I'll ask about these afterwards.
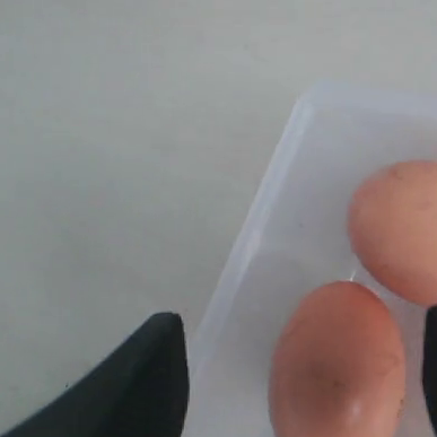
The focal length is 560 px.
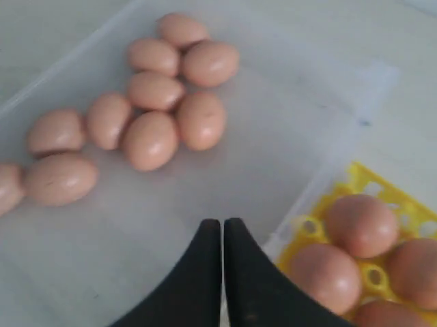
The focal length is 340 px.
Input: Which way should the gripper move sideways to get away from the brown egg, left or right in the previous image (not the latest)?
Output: left
